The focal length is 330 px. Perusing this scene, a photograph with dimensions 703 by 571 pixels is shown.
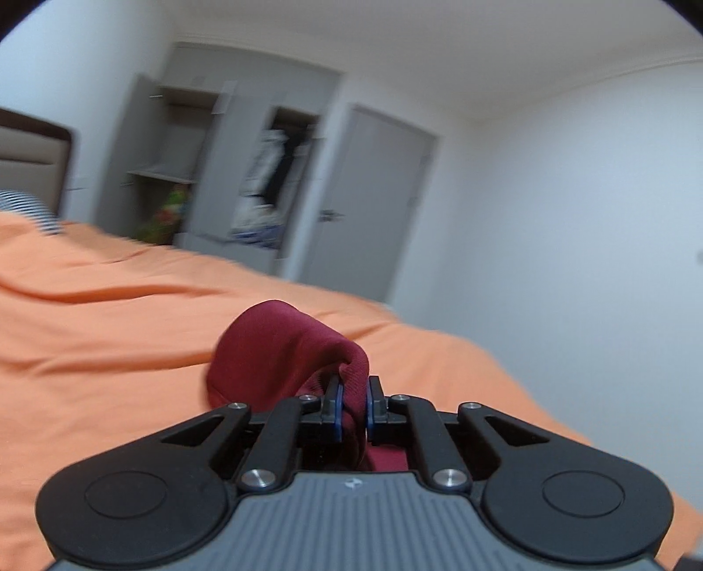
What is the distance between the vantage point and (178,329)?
0.471 m

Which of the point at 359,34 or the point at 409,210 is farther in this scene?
the point at 409,210

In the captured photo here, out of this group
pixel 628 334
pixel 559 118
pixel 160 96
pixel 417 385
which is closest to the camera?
pixel 417 385

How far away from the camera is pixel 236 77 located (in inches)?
90.32

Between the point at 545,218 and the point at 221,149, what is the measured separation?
2.588m

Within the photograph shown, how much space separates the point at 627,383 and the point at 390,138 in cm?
264.8

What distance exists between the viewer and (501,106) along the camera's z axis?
2.341 meters

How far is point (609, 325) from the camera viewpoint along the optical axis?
4.123 feet

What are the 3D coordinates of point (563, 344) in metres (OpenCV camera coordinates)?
(1.158, 0.227, 1.528)

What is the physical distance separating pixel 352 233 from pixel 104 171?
2.291 meters

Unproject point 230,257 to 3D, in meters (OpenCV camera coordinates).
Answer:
(-1.083, -0.398, 2.740)

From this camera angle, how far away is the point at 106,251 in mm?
1204

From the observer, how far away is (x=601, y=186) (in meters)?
1.354

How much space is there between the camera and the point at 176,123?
272.2 cm

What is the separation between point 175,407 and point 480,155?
3049mm

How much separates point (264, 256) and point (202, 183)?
853mm

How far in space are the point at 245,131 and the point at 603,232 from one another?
108.76 inches

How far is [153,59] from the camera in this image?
6.099 feet

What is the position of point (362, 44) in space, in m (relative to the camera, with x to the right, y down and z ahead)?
(0.083, -2.211, 2.172)

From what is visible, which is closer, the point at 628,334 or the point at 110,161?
the point at 628,334

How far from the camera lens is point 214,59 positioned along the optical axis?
2187 millimetres

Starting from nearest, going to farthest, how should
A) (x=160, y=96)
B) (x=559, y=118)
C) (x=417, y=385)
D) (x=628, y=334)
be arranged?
(x=417, y=385)
(x=628, y=334)
(x=559, y=118)
(x=160, y=96)

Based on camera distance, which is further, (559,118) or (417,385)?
(559,118)
